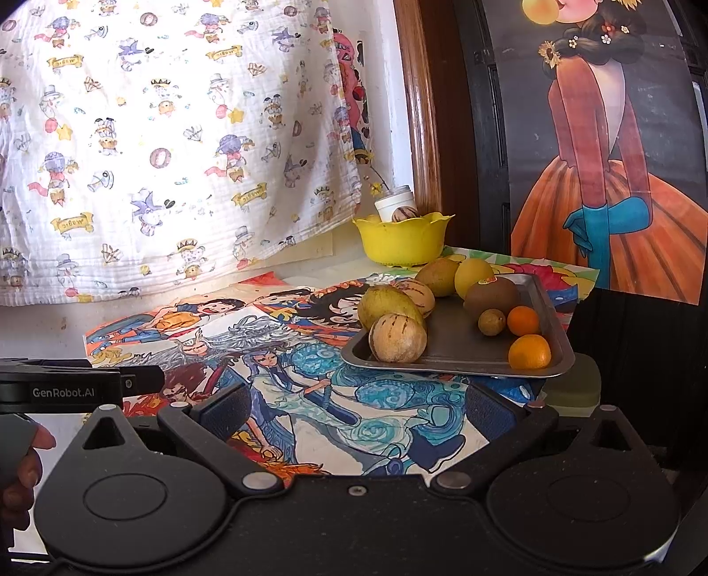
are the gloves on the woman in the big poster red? no, they're blue
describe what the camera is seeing A dark gripper faces a table covered in colorful anime-style art, with a metal tray of assorted fruit, a yellow bowl behind it, a patterned cloth on the left and a large poster of a woman on the right.
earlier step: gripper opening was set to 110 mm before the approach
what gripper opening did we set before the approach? 110 mm
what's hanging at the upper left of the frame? a white cloth with cartoon prints
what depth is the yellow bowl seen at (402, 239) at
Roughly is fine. 623 millimetres
